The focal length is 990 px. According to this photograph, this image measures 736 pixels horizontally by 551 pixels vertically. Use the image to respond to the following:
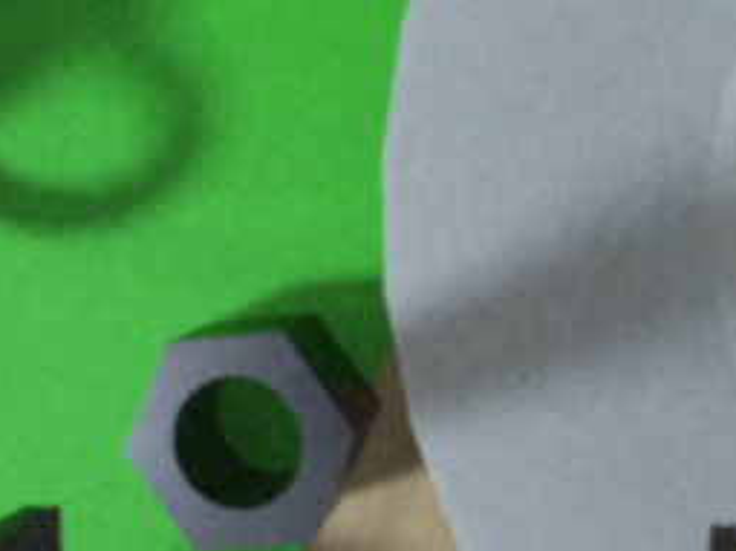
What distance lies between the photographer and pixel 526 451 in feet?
0.570

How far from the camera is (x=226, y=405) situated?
0.206 m

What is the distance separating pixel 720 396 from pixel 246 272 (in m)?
0.094

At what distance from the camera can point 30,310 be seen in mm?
214

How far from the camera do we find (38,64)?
206 millimetres

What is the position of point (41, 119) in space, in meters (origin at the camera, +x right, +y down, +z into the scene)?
(-0.067, -0.032, 0.207)

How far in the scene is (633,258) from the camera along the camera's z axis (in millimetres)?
173

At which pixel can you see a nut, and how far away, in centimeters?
(209, 465), 19.6 centimeters

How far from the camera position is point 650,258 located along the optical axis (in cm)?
17.3

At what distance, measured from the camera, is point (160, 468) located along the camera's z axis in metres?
0.188

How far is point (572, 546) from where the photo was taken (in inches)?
6.85

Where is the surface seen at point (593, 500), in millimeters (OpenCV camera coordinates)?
(40, 39, 174)
